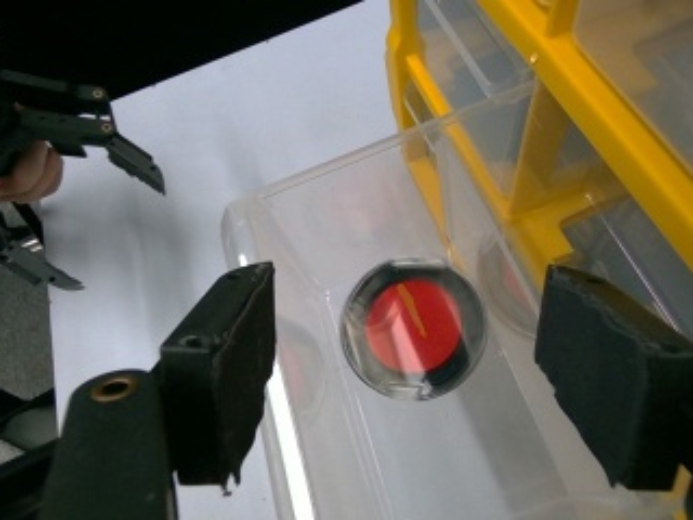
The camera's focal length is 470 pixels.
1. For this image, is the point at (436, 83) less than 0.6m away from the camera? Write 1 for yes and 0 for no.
1
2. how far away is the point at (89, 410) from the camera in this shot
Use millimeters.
Close to 63mm.
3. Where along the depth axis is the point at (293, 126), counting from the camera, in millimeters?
About 430mm from the camera.
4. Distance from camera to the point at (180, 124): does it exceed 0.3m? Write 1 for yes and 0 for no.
1
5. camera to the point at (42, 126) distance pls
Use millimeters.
274mm, roughly.
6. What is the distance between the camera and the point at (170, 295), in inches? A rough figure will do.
Close to 15in.
